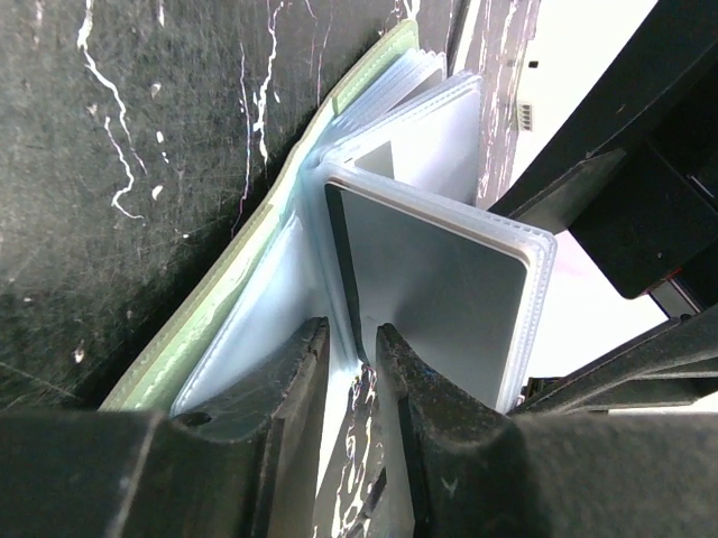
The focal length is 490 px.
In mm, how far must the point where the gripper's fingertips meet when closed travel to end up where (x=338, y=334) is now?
6

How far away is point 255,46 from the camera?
100 millimetres

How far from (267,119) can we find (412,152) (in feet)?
0.15

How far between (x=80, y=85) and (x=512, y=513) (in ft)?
0.24

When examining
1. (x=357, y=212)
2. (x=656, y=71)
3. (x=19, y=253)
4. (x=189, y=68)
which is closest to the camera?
(x=19, y=253)

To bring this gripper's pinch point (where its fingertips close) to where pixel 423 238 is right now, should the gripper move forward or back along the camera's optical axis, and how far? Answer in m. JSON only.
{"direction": "back", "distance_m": 0.042}

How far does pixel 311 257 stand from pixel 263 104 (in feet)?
0.12

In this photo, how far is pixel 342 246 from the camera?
12.9 centimetres

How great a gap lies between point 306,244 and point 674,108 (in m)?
0.13

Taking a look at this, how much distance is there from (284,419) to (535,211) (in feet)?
0.39

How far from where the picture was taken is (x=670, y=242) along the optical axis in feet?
0.56

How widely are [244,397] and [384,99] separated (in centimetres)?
9.3

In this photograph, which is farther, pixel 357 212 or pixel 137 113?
pixel 357 212

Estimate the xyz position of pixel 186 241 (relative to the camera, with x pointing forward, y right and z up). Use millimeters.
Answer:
(92, -33, 5)

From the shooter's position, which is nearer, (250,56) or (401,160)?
(250,56)

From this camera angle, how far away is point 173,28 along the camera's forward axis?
0.08 m

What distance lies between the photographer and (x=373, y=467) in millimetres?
261

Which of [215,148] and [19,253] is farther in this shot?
[215,148]

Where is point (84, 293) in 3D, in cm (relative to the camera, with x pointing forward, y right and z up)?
(7.4, -4.2, -0.4)

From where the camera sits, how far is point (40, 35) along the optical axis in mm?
60

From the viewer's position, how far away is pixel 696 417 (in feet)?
0.11

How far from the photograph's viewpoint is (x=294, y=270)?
11.4cm

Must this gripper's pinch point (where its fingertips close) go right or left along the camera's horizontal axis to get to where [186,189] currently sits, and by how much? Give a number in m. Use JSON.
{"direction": "left", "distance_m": 0.029}

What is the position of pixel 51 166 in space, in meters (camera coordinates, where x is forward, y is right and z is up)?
(0.065, -0.042, 0.014)

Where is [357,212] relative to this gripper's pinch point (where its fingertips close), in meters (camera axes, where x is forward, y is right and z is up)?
(-0.032, 0.003, 0.033)

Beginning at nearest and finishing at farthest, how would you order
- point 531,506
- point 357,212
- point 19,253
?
point 531,506 → point 19,253 → point 357,212

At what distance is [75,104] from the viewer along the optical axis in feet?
0.22
